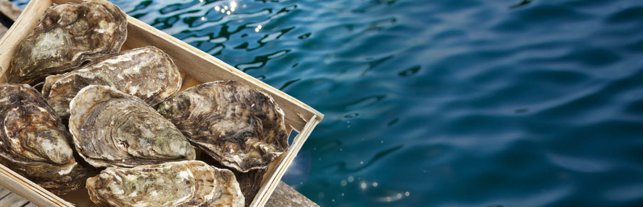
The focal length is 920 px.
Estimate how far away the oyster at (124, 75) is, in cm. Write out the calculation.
Edges: (42, 93), (179, 70)
Real size: about 11.4 cm
Size in the image = sqrt((179 - 42)^2 + (93 - 70)^2) = 139 px
Distance from the camera = focal length * real size / size in the image = 920 * 11.4 / 139 = 75.5 cm
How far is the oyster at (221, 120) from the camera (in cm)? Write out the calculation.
Edges: (185, 89), (282, 154)
Real size: about 9.4 cm
Size in the image = sqrt((282 - 185)^2 + (154 - 89)^2) = 117 px
Distance from the camera = focal length * real size / size in the image = 920 * 9.4 / 117 = 73.9 cm
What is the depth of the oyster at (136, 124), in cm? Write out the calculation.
Edges: (74, 146), (192, 146)
Real size: about 9.1 cm
Size in the image = 192 - 74 = 118 px
Distance from the camera = focal length * real size / size in the image = 920 * 9.1 / 118 = 70.9 cm
